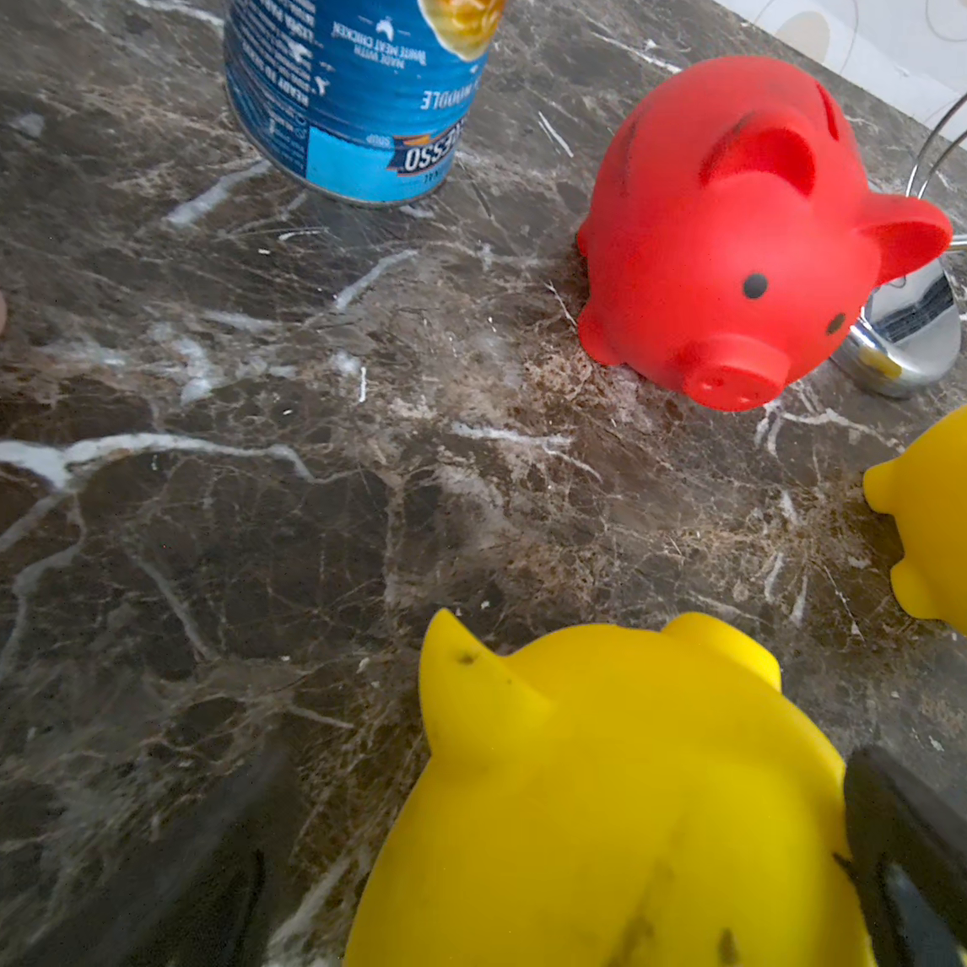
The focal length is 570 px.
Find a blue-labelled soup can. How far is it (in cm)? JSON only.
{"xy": [360, 36], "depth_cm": 16.0}
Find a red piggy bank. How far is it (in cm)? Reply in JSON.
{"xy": [742, 240], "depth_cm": 16.9}
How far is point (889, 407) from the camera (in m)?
0.334
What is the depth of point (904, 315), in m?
0.334
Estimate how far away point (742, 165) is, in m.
0.163
